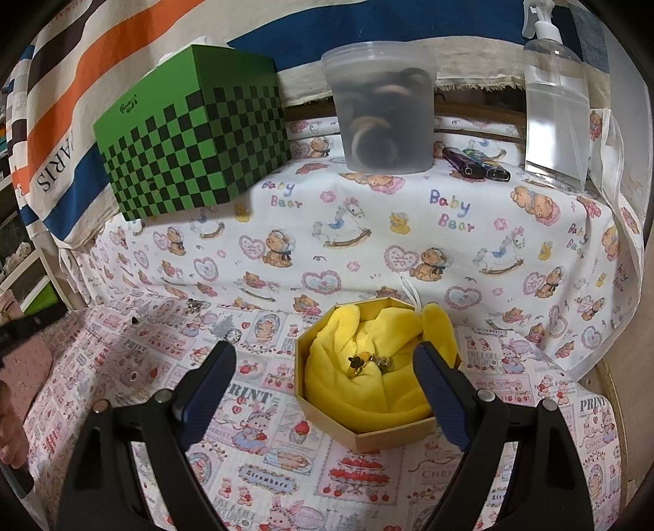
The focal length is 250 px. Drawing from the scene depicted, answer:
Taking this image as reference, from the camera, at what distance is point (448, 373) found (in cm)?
8.2

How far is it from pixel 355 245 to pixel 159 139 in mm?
190

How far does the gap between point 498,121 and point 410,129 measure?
155mm

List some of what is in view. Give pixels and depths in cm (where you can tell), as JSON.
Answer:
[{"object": "printed tablecloth", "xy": [285, 253], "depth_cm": 21.9}, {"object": "clear tub", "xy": [384, 106]}, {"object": "octagonal box", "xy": [391, 436], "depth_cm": 12.7}]

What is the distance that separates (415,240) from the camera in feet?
0.60

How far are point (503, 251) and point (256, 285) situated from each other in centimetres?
23.2

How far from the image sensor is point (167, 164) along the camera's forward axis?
16.4 centimetres

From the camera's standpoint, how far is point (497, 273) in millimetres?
170

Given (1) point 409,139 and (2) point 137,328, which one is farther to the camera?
(2) point 137,328

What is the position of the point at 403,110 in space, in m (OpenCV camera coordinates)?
(0.056, -0.119, 0.145)

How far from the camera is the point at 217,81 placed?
13.1 cm

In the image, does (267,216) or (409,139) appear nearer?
(409,139)

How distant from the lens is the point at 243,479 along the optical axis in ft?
0.42

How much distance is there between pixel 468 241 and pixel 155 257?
34.5 cm

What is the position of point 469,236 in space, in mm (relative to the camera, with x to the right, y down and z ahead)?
(106, -29, 161)

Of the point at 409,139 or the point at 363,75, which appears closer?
the point at 363,75

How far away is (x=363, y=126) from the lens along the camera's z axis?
0.16 m

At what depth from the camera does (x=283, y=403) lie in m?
0.18
